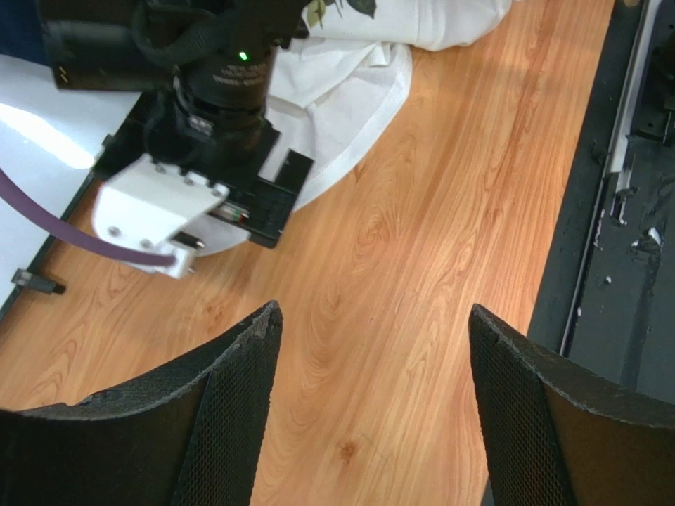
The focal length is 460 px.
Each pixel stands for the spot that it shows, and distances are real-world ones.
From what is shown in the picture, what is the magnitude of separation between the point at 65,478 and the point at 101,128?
0.47m

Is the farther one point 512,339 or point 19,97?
point 19,97

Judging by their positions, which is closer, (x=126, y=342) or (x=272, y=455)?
(x=272, y=455)

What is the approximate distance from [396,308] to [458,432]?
0.12 m

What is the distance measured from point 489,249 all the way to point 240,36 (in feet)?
0.96

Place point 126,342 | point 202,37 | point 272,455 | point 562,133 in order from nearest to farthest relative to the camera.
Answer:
point 202,37 → point 272,455 → point 126,342 → point 562,133

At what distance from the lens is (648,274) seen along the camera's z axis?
0.40m

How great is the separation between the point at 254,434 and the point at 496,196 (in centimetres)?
38.4

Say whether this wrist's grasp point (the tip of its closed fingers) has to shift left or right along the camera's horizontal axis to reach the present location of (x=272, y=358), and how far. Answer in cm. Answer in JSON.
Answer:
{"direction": "left", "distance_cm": 3.1}

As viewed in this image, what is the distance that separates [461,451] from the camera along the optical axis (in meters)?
0.37

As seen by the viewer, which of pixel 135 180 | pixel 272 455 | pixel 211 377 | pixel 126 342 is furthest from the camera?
pixel 126 342

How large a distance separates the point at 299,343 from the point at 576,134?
35.2cm

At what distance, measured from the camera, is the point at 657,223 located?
41.6cm

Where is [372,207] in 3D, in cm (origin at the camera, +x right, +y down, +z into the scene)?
(3.5, -4.4, 44.9)

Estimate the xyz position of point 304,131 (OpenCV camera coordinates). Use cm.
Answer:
(-3.1, -11.8, 45.0)

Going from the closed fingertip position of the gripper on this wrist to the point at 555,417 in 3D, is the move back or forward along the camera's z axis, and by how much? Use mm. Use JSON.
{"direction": "back", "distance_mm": 75}

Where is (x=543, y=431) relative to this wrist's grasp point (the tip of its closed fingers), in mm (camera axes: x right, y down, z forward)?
(25, 12, -70)

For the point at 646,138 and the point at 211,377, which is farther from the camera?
the point at 646,138

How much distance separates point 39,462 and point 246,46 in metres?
0.23

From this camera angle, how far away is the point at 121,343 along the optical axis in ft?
1.39

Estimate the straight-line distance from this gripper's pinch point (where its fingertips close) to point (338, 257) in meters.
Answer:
0.29

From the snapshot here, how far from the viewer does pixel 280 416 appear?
15.43 inches

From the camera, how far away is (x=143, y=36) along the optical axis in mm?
232

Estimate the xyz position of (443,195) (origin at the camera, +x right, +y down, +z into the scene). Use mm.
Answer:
(106, -57, 447)

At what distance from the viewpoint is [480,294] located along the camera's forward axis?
0.41 m

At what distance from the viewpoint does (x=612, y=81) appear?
491 mm

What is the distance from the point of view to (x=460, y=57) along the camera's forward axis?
0.50 metres
